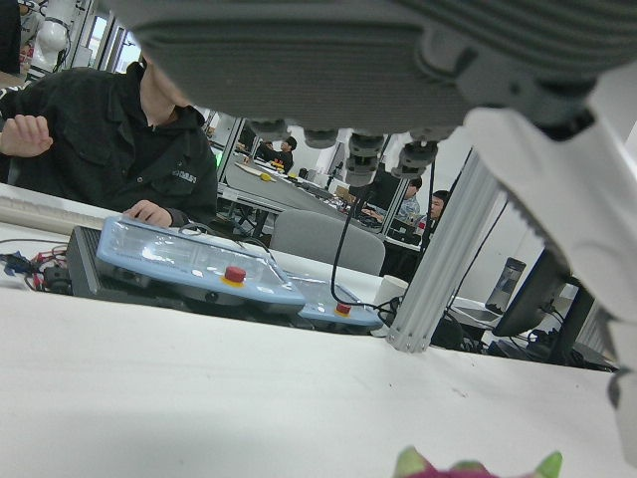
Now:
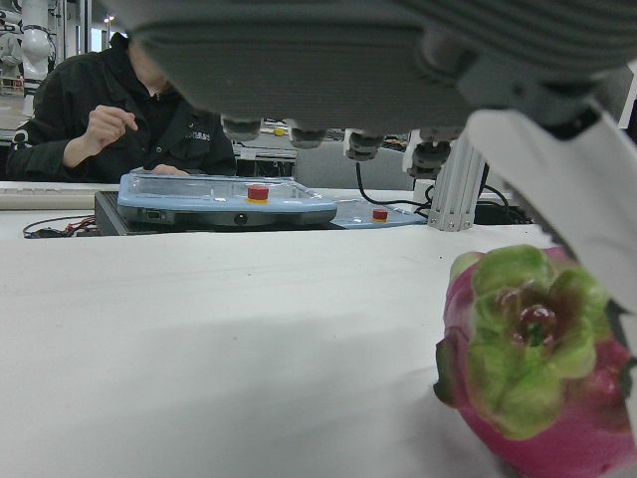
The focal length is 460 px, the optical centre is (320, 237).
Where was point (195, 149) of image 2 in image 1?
[178, 188]
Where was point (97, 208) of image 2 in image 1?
[71, 242]
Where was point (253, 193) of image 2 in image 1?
[230, 274]
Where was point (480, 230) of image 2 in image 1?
[432, 356]
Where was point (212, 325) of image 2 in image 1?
[163, 440]
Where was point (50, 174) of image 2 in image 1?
[31, 181]
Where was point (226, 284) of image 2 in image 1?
[184, 386]
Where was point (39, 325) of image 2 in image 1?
out of view
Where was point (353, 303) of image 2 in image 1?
[300, 433]
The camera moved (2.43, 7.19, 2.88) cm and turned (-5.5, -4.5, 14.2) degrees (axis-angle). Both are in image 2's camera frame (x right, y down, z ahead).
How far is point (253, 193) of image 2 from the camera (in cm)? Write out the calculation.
Match in image 1: (230, 274)
Lens distortion: small
With the camera's turn undone = (230, 274) rotated by (5.5, 4.5, -14.2) degrees = (273, 246)
Parallax in y = 246 − 193 = 53 px
Pixels from centre = 246 − 237 = 9 px
Depth = (focal length × move down − pixels from centre × move ahead) ÷ parallax = (460 × 7.19 − 9 × 2.88) ÷ 53 = (3307.4 − 25.92) ÷ 53 = 3281.48 ÷ 53 = 61.9 cm
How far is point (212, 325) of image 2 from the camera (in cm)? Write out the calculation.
Match in image 1: (163, 440)
Lens distortion: small
With the camera's turn undone = (163, 440) rotated by (5.5, 4.5, -14.2) degrees = (253, 412)
Parallax in y = 412 − 325 = 87 px
Pixels from centre = 412 − 237 = 175 px
Depth = (focal length × move down − pixels from centre × move ahead) ÷ parallax = (460 × 7.19 − 175 × 2.88) ÷ 87 = (3307.4 − 504) ÷ 87 = 2803.4 ÷ 87 = 32.2 cm
